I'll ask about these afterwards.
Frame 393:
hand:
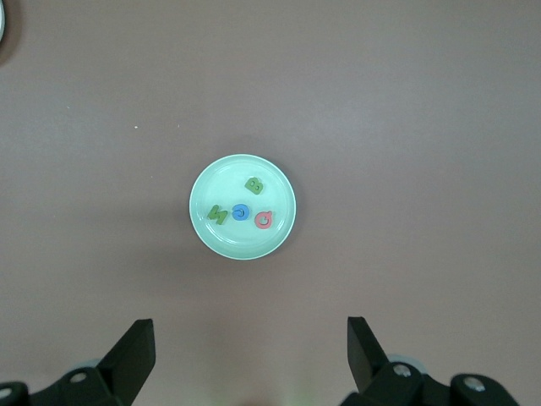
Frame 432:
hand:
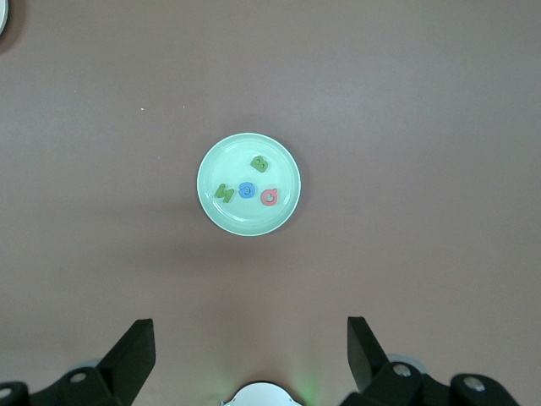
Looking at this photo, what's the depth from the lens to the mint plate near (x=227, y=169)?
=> 25.3 in
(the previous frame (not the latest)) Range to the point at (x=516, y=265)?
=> 24.7 in
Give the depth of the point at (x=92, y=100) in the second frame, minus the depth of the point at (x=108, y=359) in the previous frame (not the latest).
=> 20.2 in
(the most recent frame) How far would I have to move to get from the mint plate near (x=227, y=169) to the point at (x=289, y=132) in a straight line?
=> 5.5 in
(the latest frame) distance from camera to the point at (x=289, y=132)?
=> 24.8 in
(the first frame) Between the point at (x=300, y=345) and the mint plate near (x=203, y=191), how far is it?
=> 14.4 in
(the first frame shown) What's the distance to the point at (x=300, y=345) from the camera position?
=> 26.2 in
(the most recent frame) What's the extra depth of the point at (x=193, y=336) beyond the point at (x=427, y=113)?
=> 3.7 in
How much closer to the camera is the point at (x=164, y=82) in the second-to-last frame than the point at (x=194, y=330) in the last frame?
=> 4.1 in
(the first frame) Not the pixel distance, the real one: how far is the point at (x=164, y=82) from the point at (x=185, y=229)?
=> 10.9 in
